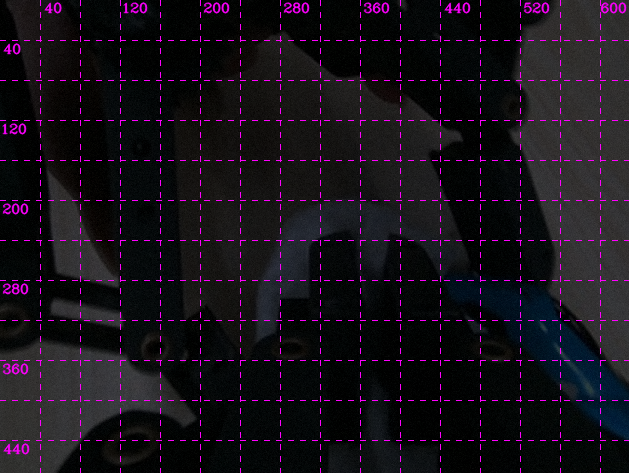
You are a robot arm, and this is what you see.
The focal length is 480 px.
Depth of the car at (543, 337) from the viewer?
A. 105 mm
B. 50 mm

A

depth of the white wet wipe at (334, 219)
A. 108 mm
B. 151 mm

A

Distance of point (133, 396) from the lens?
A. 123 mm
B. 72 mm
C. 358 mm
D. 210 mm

A

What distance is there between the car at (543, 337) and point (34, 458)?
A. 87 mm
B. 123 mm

B

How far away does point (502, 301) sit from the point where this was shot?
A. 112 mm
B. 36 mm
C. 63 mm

A

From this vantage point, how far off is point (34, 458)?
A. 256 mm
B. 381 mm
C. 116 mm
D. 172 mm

C

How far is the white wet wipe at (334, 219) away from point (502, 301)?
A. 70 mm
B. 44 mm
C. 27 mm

B

